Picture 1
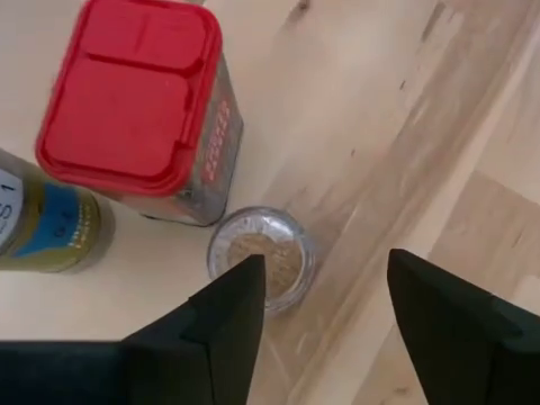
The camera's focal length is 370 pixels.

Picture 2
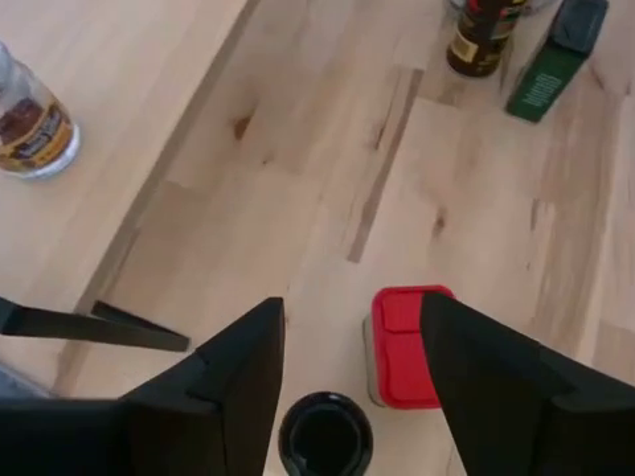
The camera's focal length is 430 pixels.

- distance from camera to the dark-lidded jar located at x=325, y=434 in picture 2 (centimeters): 19.4
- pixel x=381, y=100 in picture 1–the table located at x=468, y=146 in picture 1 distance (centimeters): 5.3
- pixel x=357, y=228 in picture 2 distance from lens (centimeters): 34.2
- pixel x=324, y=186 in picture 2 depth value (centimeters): 35.5
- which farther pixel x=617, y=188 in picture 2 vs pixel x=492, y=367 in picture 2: pixel x=617, y=188 in picture 2
